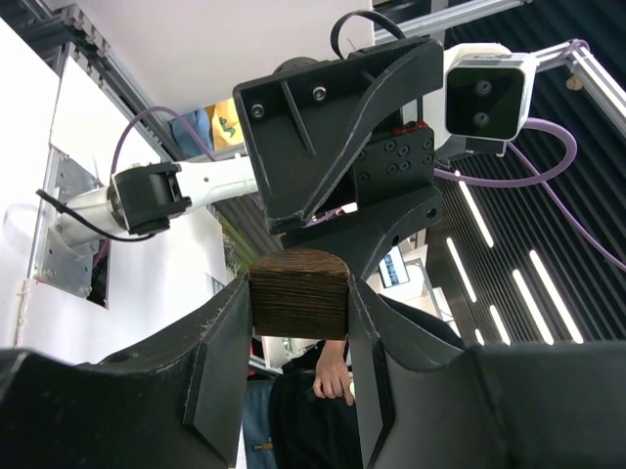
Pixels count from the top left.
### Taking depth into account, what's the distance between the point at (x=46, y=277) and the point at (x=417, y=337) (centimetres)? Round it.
The distance is about 51 cm.

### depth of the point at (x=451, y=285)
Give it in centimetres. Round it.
Approximately 415 cm.

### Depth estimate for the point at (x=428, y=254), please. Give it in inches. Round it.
I'd say 170 in.

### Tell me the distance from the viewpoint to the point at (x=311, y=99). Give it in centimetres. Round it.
Close to 18 cm.

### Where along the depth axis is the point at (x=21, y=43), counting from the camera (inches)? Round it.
Approximately 21 in.

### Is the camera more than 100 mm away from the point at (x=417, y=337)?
No

